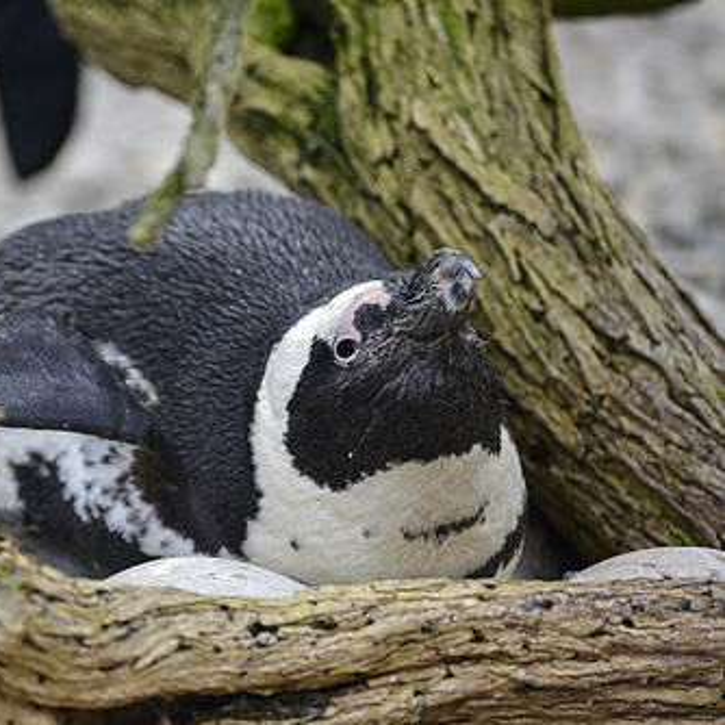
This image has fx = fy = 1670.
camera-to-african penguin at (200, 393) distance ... 72.2 centimetres.
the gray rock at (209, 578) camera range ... 65.3 centimetres.
